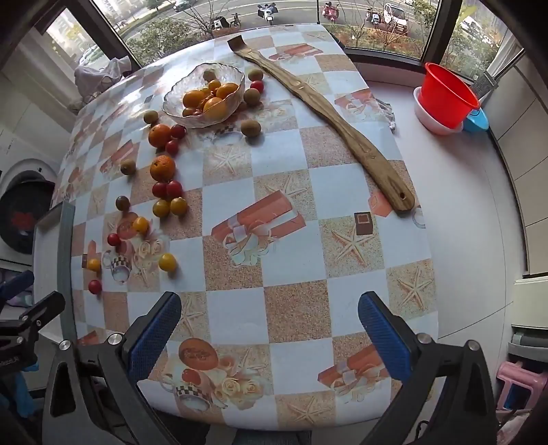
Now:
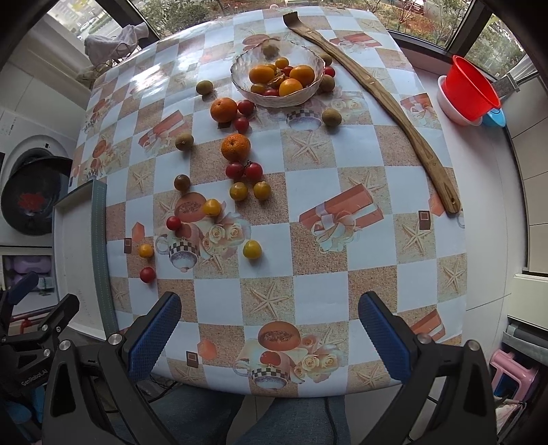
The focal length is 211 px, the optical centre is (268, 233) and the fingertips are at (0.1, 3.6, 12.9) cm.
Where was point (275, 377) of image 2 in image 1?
[198, 397]
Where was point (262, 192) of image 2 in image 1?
[177, 208]
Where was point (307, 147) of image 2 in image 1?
[225, 161]
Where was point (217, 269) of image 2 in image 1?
[144, 283]
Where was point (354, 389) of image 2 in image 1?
[289, 424]
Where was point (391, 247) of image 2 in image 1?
[318, 258]
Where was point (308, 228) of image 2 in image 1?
[219, 241]
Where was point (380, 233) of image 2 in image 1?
[302, 243]
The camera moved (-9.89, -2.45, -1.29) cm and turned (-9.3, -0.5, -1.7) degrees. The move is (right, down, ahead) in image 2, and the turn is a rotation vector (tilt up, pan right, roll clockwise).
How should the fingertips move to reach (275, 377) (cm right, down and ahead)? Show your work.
Same point in image 1: (198, 397)
Lens distortion: too large to triangulate
Depth ≈ 23.3 cm
Right of the camera ≈ 0.9 cm
Down from the camera ≈ 19.1 cm
From the fingertips = (right, down, depth) − fingertips = (0.9, 19.1, 23.3) − (0.1, 3.6, 12.9) = (0.8, 15.5, 10.4) cm
Between the fingers? no
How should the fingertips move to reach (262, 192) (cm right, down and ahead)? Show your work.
Same point in image 1: (177, 208)
Lens distortion: too large to triangulate
Depth ≈ 24.1 cm
Right of the camera = (x − centre x) × depth ÷ focal length = (262 − 268) × 24.1 ÷ 211 = -0.7 cm
Down from the camera = (y − centre y) × depth ÷ focal length = (192 − 233) × 24.1 ÷ 211 = -4.7 cm
From the fingertips = (right, down, depth) − fingertips = (-0.7, -4.7, 24.1) − (0.1, 3.6, 12.9) = (-0.8, -8.3, 11.2) cm
Between the fingers? no
